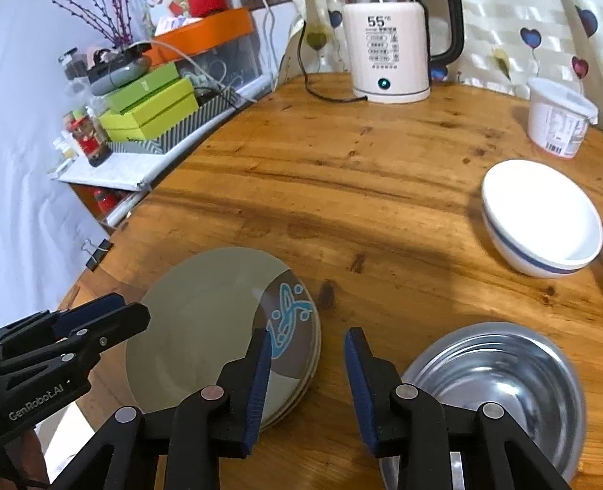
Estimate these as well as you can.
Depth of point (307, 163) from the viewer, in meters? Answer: 0.352
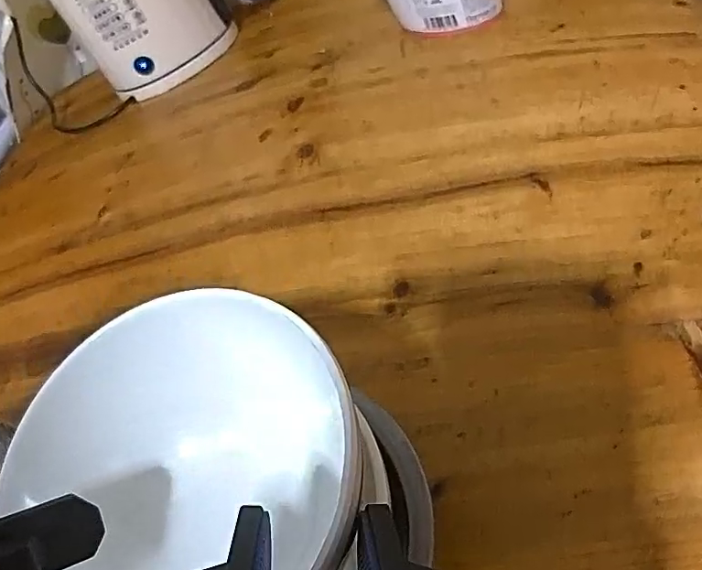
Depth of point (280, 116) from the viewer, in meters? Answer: 0.398
